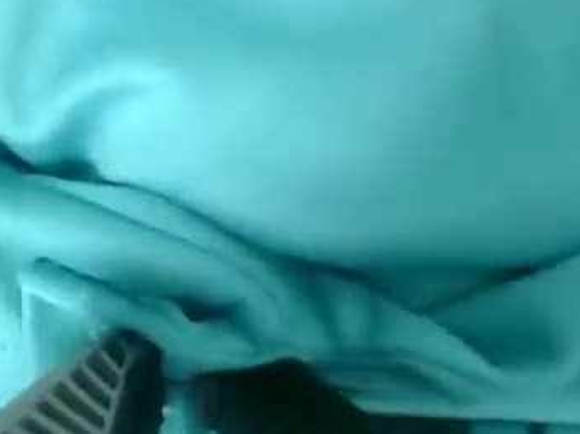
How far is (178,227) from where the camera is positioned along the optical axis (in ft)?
0.362

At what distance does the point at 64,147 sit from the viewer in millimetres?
110

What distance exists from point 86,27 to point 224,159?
2.7 cm

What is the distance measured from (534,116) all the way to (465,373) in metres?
0.039

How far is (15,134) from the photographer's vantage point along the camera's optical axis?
0.108m

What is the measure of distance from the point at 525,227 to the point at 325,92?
3.5 cm

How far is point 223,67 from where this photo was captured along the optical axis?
0.340 ft

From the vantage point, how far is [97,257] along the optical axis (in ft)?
0.362

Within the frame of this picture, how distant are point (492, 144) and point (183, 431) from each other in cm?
6.5

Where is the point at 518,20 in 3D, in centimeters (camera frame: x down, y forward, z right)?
(-2.7, 10.6, 3.1)

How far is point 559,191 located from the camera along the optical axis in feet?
0.361

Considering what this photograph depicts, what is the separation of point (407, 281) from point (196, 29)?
49mm

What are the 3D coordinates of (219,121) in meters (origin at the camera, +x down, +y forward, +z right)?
(-0.013, 0.104, -0.010)

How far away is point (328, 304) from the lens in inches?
4.50

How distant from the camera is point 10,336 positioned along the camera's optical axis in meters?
0.117

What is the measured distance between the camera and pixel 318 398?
109 millimetres

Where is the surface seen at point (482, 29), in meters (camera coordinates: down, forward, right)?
(-0.026, 0.105, 0.026)

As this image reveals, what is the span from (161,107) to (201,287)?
0.027 m
